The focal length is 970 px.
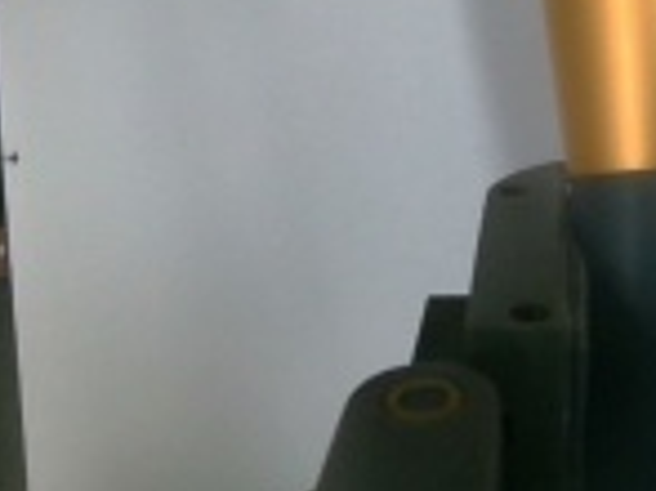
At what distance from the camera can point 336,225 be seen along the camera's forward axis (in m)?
0.17

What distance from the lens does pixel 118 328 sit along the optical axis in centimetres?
18.7

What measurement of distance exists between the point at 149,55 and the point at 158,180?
24 millimetres

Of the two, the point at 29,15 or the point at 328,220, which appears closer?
the point at 328,220

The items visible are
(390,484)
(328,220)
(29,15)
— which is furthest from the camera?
(29,15)

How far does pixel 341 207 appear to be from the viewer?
0.570 feet

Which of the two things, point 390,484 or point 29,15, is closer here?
point 390,484

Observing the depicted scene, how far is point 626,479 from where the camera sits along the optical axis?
2.93 inches

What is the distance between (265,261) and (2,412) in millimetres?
127

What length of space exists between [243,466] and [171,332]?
2.7cm

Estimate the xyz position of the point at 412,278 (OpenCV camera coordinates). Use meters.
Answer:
(0.015, 0.006, 0.168)

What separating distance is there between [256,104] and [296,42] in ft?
0.04

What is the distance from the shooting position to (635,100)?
71mm

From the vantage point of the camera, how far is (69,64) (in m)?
0.20

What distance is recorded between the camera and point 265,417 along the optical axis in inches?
6.88

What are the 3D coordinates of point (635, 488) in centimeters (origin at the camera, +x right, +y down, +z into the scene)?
(2.4, 1.9, 7.4)

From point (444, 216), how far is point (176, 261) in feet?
0.16

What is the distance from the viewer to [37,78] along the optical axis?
0.650ft

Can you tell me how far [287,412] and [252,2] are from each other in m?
0.07

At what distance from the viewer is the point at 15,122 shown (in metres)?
0.20

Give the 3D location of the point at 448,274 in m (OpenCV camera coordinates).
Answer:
(0.021, 0.005, 0.165)

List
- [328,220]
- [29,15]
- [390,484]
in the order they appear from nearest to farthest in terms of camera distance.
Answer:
[390,484]
[328,220]
[29,15]
